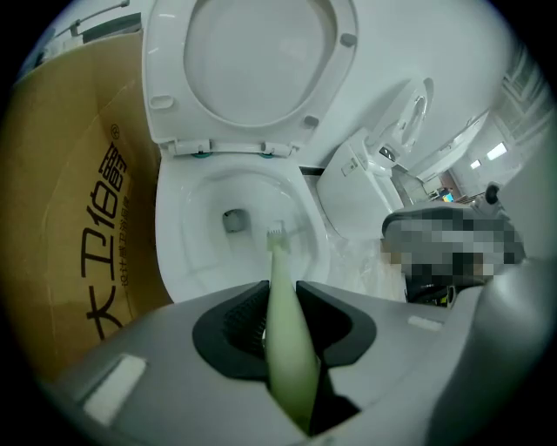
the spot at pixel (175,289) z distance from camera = 0.160 metres
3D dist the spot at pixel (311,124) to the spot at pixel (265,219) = 0.299 metres
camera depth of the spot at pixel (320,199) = 0.904 metres
